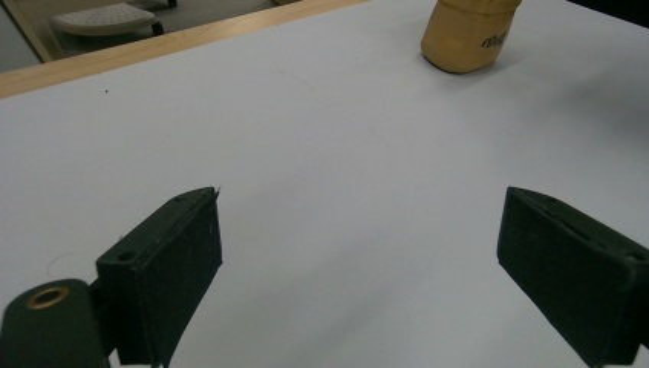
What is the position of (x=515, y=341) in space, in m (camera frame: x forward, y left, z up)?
(0.169, -0.097, -0.081)

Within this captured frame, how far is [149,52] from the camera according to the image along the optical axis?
39.1 cm

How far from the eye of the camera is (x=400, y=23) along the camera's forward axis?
413mm

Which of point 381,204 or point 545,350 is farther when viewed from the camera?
point 381,204

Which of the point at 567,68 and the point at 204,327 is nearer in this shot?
the point at 204,327

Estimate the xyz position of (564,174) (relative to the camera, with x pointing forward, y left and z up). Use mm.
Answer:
(249, -180, 7)

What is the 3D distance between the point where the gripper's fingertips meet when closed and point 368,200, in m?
0.117

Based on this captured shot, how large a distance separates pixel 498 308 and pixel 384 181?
0.105 m

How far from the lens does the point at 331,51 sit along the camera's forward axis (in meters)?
0.364

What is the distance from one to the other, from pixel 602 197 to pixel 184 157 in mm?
306

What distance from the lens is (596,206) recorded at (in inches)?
9.00

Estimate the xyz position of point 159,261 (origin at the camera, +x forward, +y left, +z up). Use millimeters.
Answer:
(66, 33, -16)

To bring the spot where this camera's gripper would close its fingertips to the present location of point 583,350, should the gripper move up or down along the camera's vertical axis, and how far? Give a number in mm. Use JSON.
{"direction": "down", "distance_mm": 27}

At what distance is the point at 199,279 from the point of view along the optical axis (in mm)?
83

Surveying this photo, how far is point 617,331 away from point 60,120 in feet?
1.187

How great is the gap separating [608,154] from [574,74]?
12.4 centimetres

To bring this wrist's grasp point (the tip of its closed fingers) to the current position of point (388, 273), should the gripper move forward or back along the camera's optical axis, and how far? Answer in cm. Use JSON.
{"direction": "forward", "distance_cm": 8.0}

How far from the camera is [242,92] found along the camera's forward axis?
1.017 feet

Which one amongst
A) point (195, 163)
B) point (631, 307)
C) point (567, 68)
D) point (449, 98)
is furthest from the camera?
point (567, 68)

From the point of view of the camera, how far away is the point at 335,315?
17.7 cm

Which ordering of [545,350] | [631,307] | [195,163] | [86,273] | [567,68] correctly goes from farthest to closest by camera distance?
[567,68] → [195,163] → [86,273] → [545,350] → [631,307]

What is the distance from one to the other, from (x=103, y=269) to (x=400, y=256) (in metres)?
0.167

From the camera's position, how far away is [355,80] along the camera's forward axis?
0.327m

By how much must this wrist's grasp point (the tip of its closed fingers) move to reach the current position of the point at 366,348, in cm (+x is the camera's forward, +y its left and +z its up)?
(5.2, -1.1, -7.5)

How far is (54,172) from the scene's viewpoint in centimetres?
24.0

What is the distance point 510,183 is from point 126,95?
1.095 ft

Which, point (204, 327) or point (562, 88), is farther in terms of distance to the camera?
point (562, 88)
